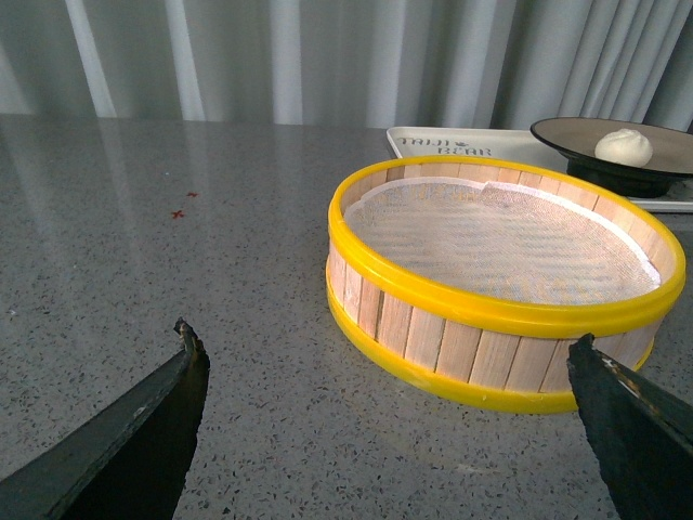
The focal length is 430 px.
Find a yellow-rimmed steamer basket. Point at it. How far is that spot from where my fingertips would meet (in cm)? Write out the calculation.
Where the fingertips would meet: pixel (384, 357), depth ≈ 10.2 cm
Yellow-rimmed steamer basket: pixel (474, 349), depth ≈ 21.0 cm
Forward = object depth − fingertip depth = 21.0 − 10.2 = 10.8 cm
Right of the fingertips ≈ 5.4 cm
Down from the fingertips ≈ 1.9 cm
Distance = √(forward² + right² + down²) = √(10.8² + 5.4² + 1.9²) = 12.2 cm
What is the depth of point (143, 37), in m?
0.651
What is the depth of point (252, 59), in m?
0.672
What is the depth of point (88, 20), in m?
0.605
